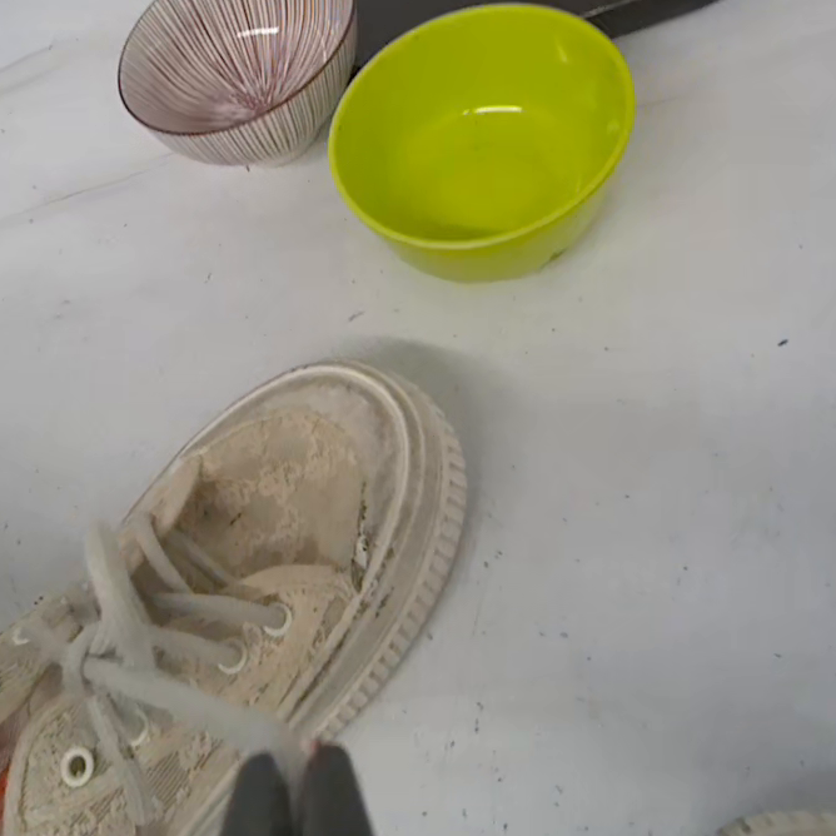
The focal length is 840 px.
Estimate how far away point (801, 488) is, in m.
0.267
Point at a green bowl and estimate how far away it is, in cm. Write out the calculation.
Pixel: (492, 109)
Edges: (356, 78), (602, 189)
Apparent size = √((602 − 356)² + (189 − 78)²) = 270 px
Actual size ≈ 10.9 cm
Distance = focal length × actual size / apparent size = 840 × 10.9 / 270 = 33.9 cm
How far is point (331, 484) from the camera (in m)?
0.278
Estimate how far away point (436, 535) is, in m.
0.269
